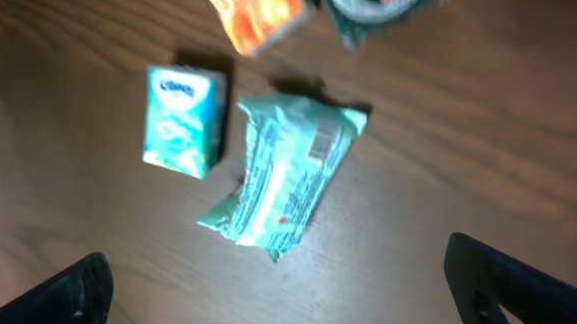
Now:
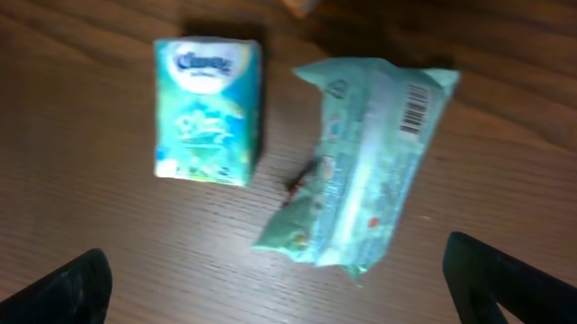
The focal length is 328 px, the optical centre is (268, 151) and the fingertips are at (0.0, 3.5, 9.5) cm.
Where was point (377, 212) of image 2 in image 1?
[286, 213]
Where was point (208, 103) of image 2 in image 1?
[179, 116]
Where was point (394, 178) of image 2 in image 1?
[300, 190]
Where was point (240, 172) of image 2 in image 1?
[198, 168]
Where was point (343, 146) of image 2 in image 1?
[259, 162]
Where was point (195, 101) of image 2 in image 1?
[171, 113]
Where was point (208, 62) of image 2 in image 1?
[180, 87]
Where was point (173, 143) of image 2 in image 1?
[155, 141]
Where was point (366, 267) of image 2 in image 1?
[283, 252]
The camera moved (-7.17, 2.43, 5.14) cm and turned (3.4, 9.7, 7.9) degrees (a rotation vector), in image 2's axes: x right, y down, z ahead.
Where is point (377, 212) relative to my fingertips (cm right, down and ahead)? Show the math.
Same point in image 1: (286, 213)
Lens distortion: small
Without the rotation = (286, 213) rotated by (-3.4, -9.7, -7.9) degrees = (240, 234)
Disparity in x = 240 - 377 = -137 px
Pixels from centre = 240 - 268 = -28 px
Depth = (focal length · move right - pixels from centre · move ahead) / disparity = (328 · (-7.17) - (-28) · 5.14) / (-137) = (-2351.76 - (-143.92)) / (-137) = -2207.84 / (-137) = 16.1 cm
Right of the camera = (x - centre x) · depth / focal length = (377 - 268) · 16.1 / 328 = 5.4 cm
Down from the camera = (y - centre y) · depth / focal length = (212 - 151) · 16.1 / 328 = 3.0 cm
Offset = (right, down, depth) - fingertips = (5.4, 3.0, 16.1) - (0.0, 3.5, 9.5) = (5.4, -0.5, 6.6) cm
Is that point where the fingertips would close? no
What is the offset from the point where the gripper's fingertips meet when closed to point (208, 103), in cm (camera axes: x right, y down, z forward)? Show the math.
Same point in image 1: (179, 116)
Lens distortion: small
Without the rotation = (179, 116) rotated by (-3.4, -9.7, -7.9) degrees = (114, 151)
Disparity in x = 114 - 208 = -94 px
Pixels from centre = 114 - 268 = -154 px
Depth = (focal length · move right - pixels from centre · move ahead) / disparity = (328 · (-7.17) - (-154) · 5.14) / (-94) = (-2351.76 - (-791.56)) / (-94) = -1560.2 / (-94) = 16.6 cm
Right of the camera = (x - centre x) · depth / focal length = (208 - 268) · 16.6 / 328 = -3.0 cm
Down from the camera = (y - centre y) · depth / focal length = (103 - 151) · 16.6 / 328 = -2.4 cm
Offset = (right, down, depth) - fingertips = (-3.0, -2.4, 16.6) - (0.0, 3.5, 9.5) = (-3.0, -5.9, 7.1) cm
Is that point where the fingertips would close? no
